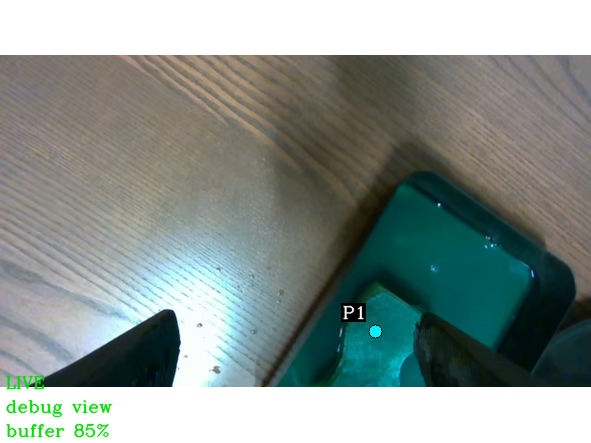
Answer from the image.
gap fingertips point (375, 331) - 17.9 cm
